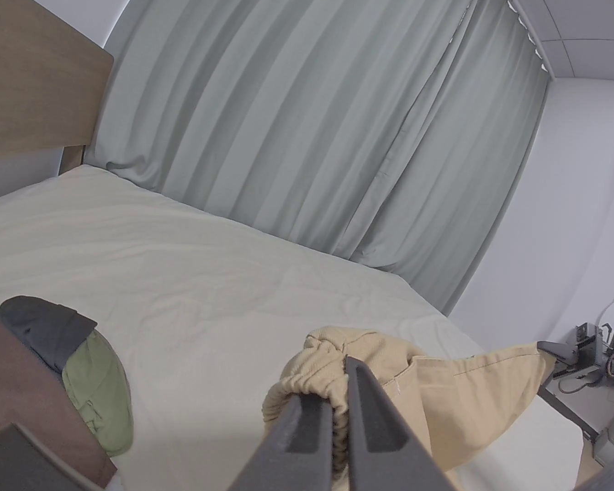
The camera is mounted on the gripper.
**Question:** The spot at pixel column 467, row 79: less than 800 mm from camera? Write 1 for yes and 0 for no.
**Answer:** 0

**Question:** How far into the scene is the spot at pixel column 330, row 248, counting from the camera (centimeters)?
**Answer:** 141.0 cm

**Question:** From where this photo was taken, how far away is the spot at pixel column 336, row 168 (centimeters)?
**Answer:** 122.9 cm

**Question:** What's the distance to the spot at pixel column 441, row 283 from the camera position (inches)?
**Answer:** 70.5 in

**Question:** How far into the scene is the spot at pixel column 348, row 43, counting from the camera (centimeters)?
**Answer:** 92.1 cm

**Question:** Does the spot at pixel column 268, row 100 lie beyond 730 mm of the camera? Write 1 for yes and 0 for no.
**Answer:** 1

